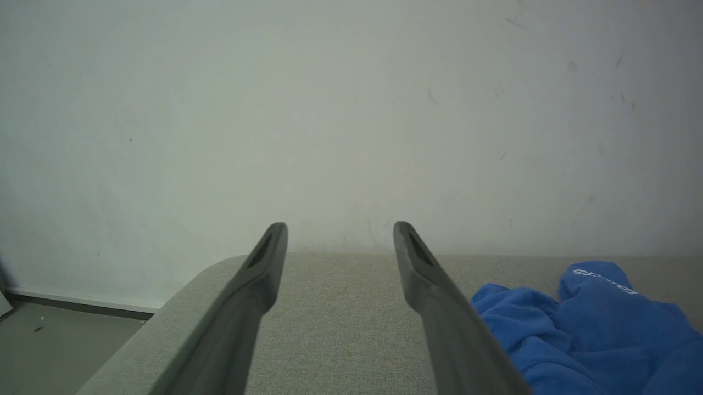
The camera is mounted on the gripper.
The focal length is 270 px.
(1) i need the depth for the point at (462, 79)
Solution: about 41.6 centimeters
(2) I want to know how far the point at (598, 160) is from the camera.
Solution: about 43.6 centimeters
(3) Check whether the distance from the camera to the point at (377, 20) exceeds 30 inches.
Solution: nope
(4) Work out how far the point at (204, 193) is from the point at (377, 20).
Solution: about 50.0 centimeters
